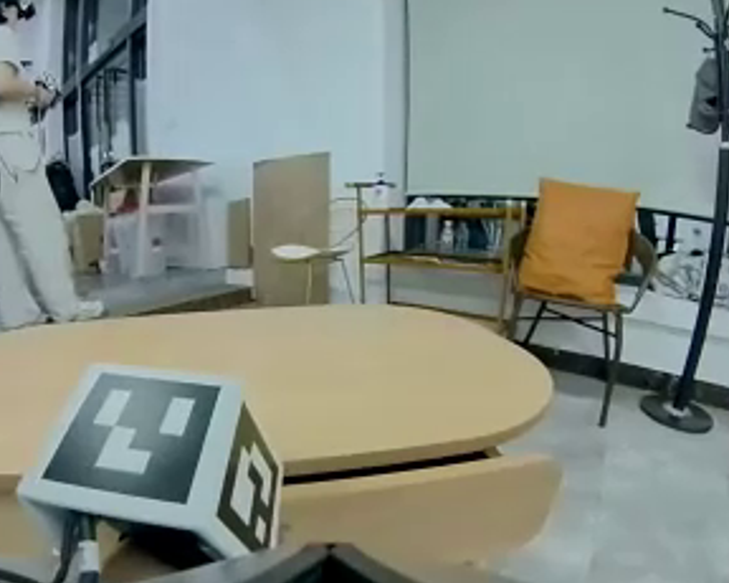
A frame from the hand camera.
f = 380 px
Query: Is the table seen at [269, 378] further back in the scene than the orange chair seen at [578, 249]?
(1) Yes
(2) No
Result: 2
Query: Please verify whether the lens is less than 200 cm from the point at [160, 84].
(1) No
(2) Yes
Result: 1
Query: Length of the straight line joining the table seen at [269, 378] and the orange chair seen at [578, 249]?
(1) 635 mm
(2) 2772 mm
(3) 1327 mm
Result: 3
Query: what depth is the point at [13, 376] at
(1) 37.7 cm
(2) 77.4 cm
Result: 1
